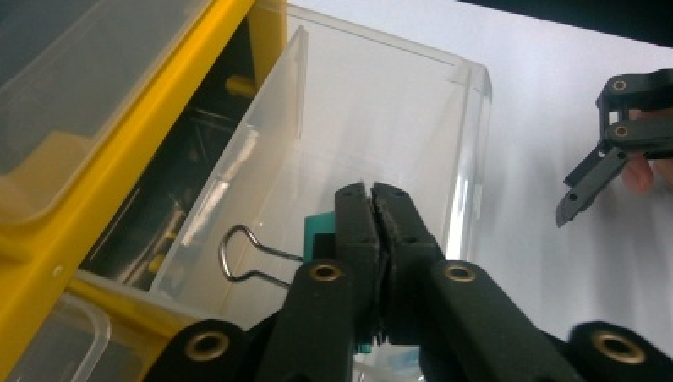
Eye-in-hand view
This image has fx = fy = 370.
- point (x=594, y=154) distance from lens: 6.6 inches
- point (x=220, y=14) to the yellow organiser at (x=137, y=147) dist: 2.1 inches
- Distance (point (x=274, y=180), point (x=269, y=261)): 1.9 inches
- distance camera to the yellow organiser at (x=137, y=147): 3.6 inches
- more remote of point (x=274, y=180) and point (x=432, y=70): point (x=274, y=180)
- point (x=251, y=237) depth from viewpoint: 7.8 inches
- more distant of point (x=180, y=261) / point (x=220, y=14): point (x=220, y=14)
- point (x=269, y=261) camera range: 7.9 inches
